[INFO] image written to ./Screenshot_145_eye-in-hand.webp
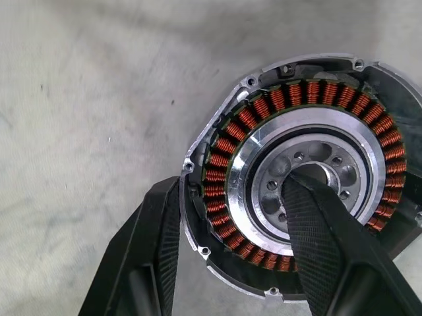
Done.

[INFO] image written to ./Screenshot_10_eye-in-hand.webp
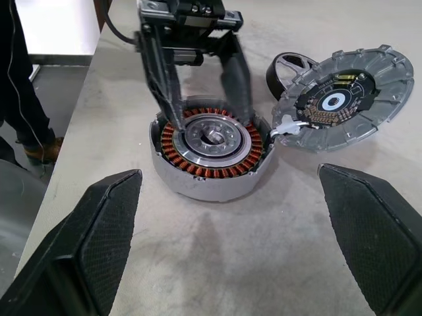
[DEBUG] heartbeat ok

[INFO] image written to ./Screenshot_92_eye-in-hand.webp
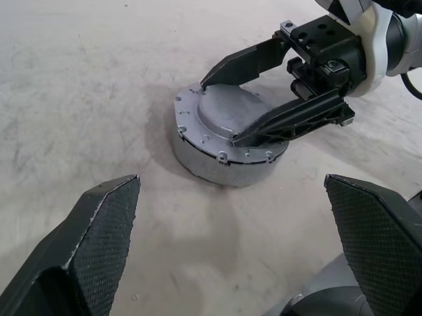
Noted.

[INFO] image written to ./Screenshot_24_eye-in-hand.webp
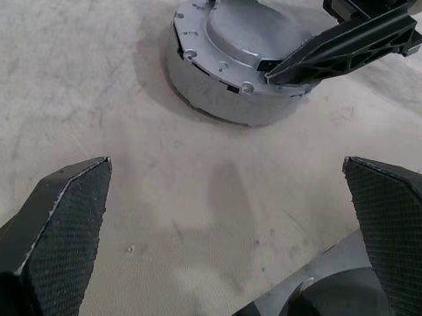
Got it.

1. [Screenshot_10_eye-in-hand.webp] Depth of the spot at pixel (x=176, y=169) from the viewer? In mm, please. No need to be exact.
That's 167 mm.
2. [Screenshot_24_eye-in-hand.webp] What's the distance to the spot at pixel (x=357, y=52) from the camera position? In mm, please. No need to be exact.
Estimated at 163 mm.
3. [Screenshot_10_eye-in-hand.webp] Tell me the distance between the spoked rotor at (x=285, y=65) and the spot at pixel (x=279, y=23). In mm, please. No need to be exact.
Roughly 212 mm in a straight line.
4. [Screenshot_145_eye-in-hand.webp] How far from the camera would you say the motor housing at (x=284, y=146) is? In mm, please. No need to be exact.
That's 98 mm.
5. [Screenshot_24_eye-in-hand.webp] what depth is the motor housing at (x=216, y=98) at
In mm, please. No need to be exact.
That's 185 mm.
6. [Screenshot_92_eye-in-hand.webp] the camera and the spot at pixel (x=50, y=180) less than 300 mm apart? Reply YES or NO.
YES
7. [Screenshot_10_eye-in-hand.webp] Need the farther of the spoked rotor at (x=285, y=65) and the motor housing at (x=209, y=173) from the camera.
the spoked rotor
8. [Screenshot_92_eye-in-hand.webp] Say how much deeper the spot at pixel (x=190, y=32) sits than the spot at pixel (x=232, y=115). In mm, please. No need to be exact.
Around 145 mm deeper.
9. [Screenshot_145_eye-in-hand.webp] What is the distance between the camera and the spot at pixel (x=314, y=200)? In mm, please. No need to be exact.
Maybe 74 mm.
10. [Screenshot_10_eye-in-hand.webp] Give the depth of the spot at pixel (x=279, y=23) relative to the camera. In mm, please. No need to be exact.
Estimated at 431 mm.
